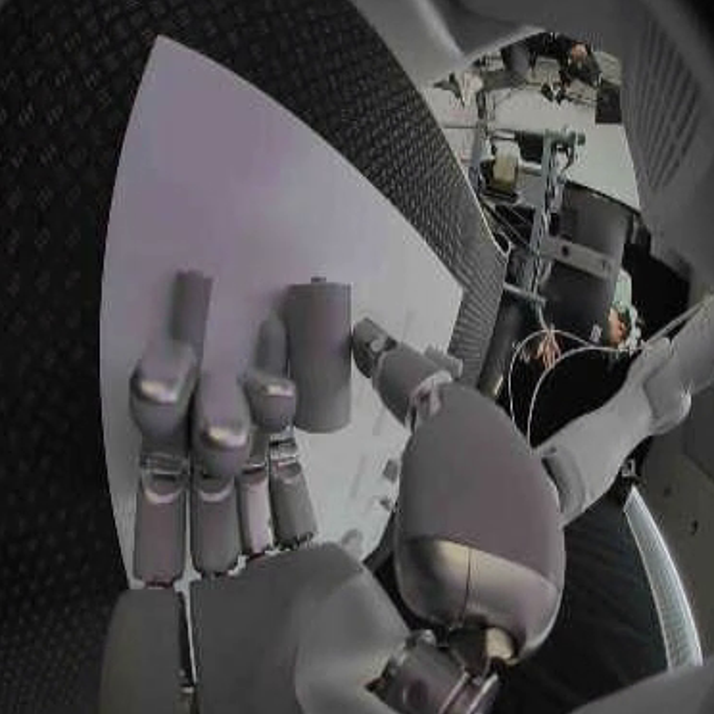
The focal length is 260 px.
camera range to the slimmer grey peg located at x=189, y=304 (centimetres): 8.2
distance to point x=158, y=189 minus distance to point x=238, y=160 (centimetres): -2.2
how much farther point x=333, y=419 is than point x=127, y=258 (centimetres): 6.1
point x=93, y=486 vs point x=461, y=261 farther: point x=461, y=261
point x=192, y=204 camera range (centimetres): 8.5
